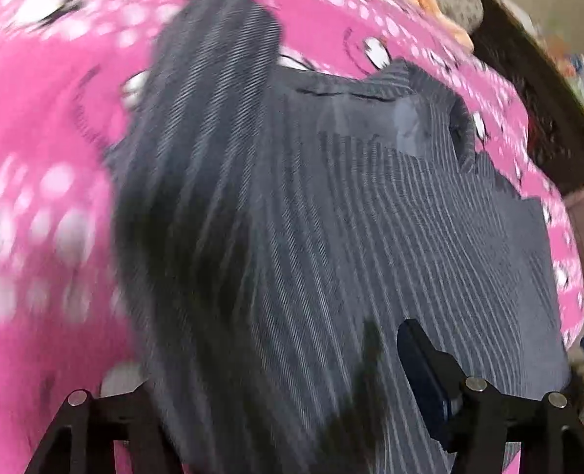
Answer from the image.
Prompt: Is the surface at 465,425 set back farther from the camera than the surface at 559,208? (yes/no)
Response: no

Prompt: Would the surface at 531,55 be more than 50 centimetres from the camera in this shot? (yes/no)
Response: yes

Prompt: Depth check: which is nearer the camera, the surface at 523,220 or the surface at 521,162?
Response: the surface at 523,220

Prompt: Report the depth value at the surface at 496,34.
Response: ~82.7 centimetres

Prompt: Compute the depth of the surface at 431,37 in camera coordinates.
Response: ~38.5 centimetres

